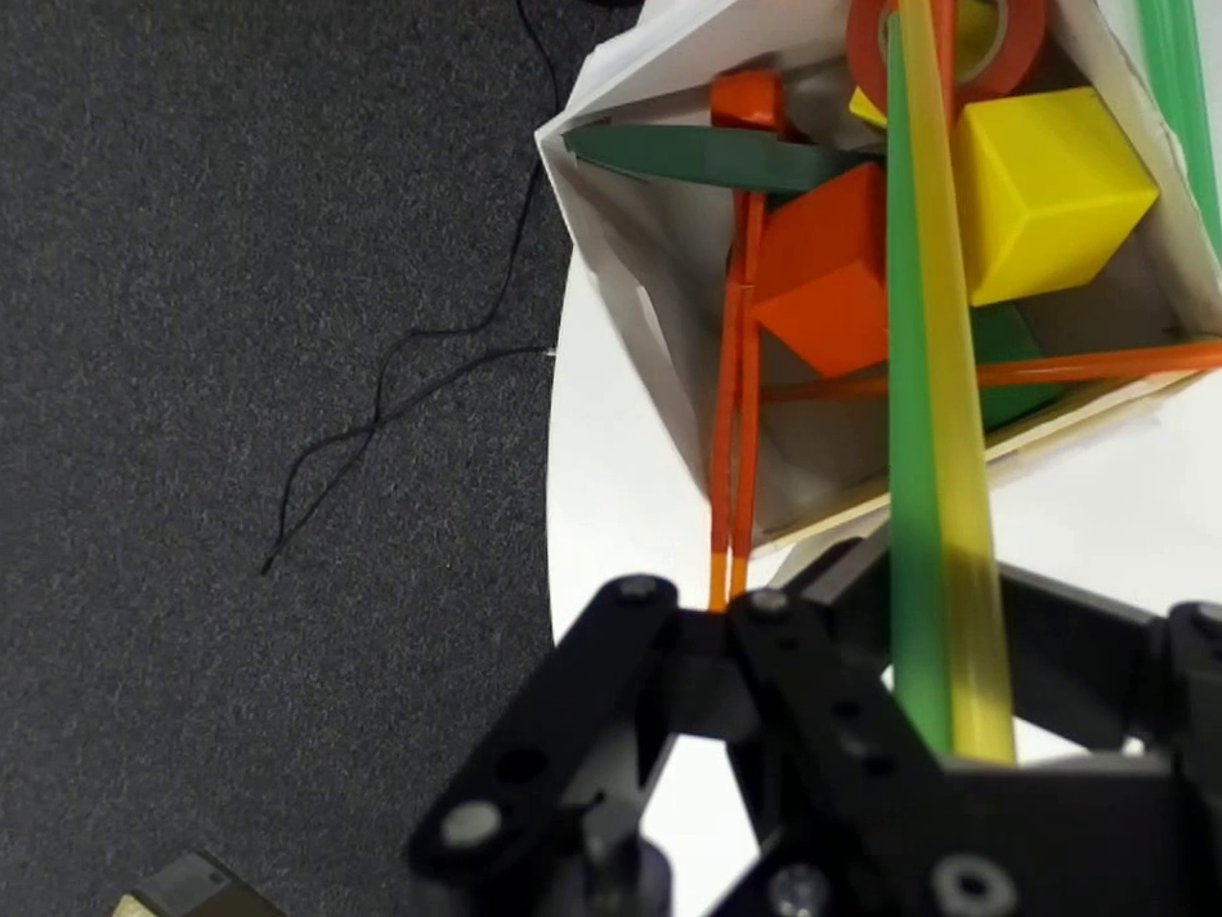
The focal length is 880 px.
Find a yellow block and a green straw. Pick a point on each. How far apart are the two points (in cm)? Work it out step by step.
Yellow block: at (1055, 187), depth ≈ 27.5 cm
Green straw: at (1186, 97), depth ≈ 33.6 cm
Offset across the image ≈ 9.0 cm
Depth offset = 33.6 - 27.5 = 6.1 cm
Total distance = √(offset across the image² + depth offset²) = √(9.0² + 6.1²) = 10.9 cm
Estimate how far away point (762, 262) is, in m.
0.327
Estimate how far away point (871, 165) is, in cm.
31.1
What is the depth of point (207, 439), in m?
1.548
